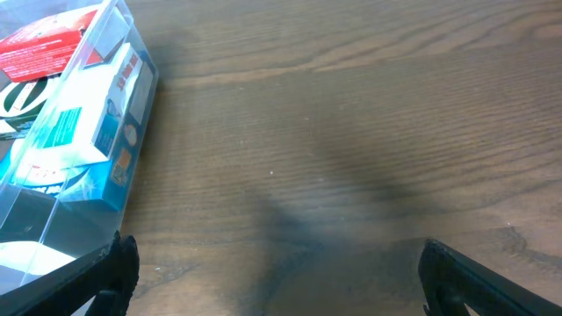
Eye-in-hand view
Q: Give the vertical distance between the gripper's pointing direction and the red box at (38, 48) in the hand-mounted camera view. In inches, please. No need to be exact.
A: 2 inches up in the wrist view.
Q: Which way is the red box from the fingertips, left or right, and how far (inches)? No need to be exact.
A: Maybe 8 inches to the left.
Q: Looking down the gripper's axis, how far ahead of the tips is the red box (inches)? No need to be exact.
A: The red box is 7 inches ahead.
